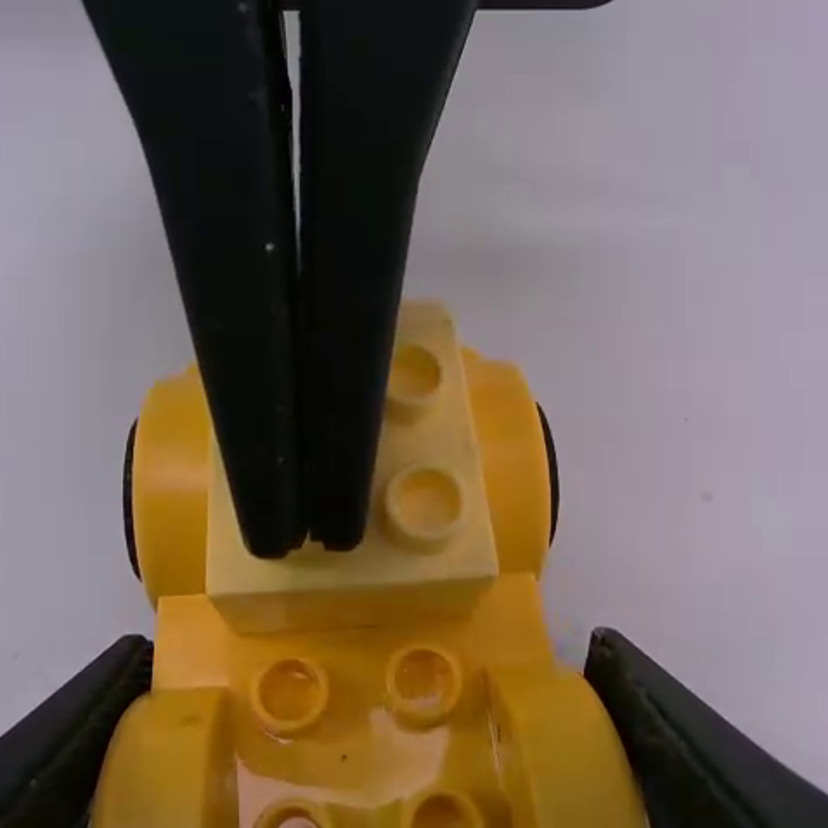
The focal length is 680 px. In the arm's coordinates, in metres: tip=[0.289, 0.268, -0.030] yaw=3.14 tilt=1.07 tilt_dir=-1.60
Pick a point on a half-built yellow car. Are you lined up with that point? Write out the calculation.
Half-built yellow car: at (349, 763)
Spot straight below the gripper: (369, 672)
Error right in the picture ≈ -0.003 m
Error up in the picture ≈ -0.013 m
Picture right, in the arm's axes = (cos(yaw), sin(yaw)) = (cos(3.14), sin(3.14)) = (-1.000, 0.002)
Picture up, in the arm's axes = (-sin(yaw), cos(yaw)) = (-0.002, -1.000)
Move = error right × picture right + error up × picture up = -0.003 × (-1.000, 0.002) + (-0.013) × (-0.002, -1.000) = (0.003, 0.013) m
Target = tip + move = (0.289, 0.268) + (0.003, 0.013) = (0.292, 0.281) m
Distance to move = √(0.003² + 0.013²) = 0.013 m
Lined up (within 0.02 m)? 0.013 < 0.02, so yes
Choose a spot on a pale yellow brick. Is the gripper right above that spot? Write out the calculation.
Pale yellow brick: at (397, 563)
Spot straight below the gripper: (369, 672)
Error right in the picture ≈ 0.002 m
Error up in the picture ≈ 0.005 m
Picture right, in the arm's axes = (cos(yaw), sin(yaw)) = (cos(3.14), sin(3.14)) = (-1.000, 0.002)
Picture up, in the arm's axes = (-sin(yaw), cos(yaw)) = (-0.002, -1.000)
Move = error right × picture right + error up × picture up = 0.002 × (-1.000, 0.002) + 0.005 × (-0.002, -1.000) = (-0.002, -0.005) m
Target = tip + move = (0.289, 0.268) + (-0.002, -0.005) = (0.287, 0.263) m
Distance to move = √((-0.002)² + (-0.005)²) = 0.005 m
Lined up (within 0.02 m)? 0.005 < 0.02, so yes
